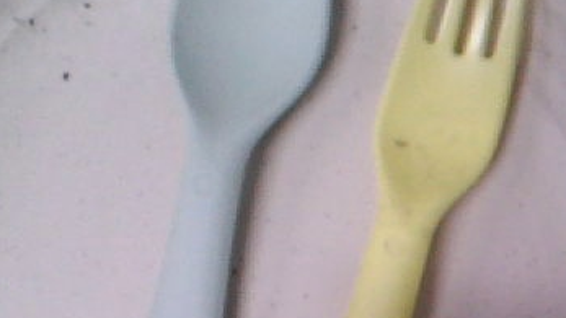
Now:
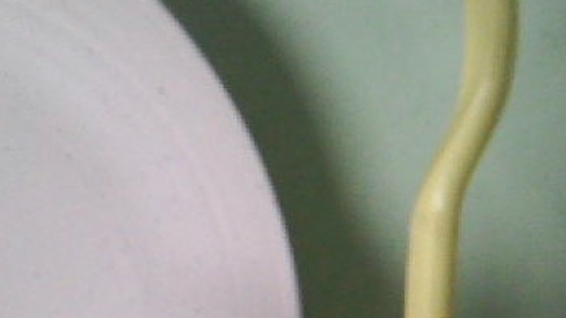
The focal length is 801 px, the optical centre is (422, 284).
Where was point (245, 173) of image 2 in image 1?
out of view
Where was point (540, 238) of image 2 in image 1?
out of view
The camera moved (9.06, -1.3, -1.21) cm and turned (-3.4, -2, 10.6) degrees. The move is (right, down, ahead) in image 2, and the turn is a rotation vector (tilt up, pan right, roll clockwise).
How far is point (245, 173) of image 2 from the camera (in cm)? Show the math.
Match in image 1: out of view, so can't triangulate
Depth ≈ 14.9 cm
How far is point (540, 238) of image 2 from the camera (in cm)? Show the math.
Match in image 1: out of view, so can't triangulate
Depth ≈ 16.7 cm
